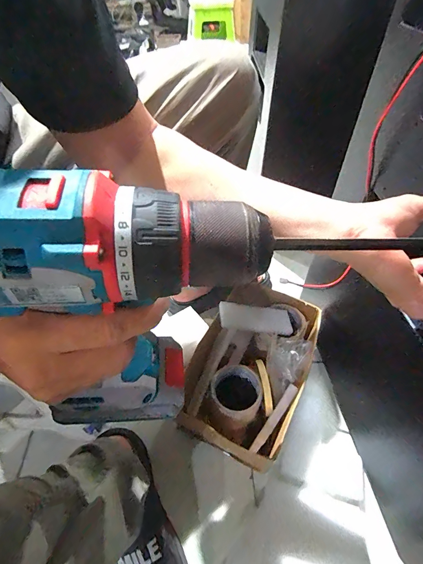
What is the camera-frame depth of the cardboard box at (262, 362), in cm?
61.0
